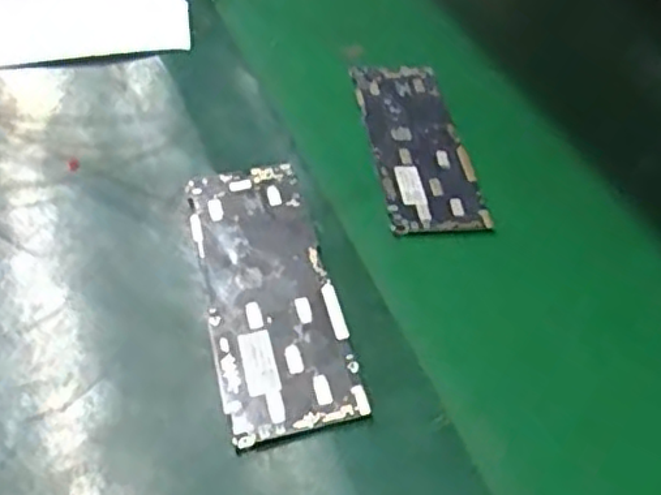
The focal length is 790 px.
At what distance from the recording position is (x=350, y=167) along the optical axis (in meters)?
0.364

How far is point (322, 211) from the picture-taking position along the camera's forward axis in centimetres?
32.3

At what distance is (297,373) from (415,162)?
136 millimetres

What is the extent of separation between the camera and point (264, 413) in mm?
255

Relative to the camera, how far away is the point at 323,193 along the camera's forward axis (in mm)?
333

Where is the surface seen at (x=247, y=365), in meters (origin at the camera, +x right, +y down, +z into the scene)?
(-0.028, 0.040, 0.268)

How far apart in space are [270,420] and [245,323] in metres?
0.041

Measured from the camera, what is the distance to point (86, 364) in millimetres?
317

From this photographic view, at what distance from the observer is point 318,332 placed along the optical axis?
0.907 feet

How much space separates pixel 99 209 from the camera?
0.337 metres

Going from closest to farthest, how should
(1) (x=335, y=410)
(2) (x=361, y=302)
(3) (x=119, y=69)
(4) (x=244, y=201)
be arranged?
(1) (x=335, y=410), (2) (x=361, y=302), (4) (x=244, y=201), (3) (x=119, y=69)

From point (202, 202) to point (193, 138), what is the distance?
0.051 meters

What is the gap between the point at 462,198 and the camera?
1.131ft

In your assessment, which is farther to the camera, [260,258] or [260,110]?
[260,110]

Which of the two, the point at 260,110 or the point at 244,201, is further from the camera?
the point at 260,110

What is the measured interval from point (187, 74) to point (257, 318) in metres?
0.162

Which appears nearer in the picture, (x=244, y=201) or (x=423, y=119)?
(x=244, y=201)

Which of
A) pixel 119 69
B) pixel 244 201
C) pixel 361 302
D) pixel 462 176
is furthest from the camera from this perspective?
pixel 119 69

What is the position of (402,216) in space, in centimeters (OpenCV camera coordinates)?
(3.1, -1.3, 33.7)

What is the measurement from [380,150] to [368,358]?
0.423 feet

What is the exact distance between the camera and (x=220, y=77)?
1.293 ft

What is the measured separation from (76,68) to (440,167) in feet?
0.603

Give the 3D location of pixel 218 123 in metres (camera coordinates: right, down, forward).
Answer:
(-0.051, -0.057, 0.367)
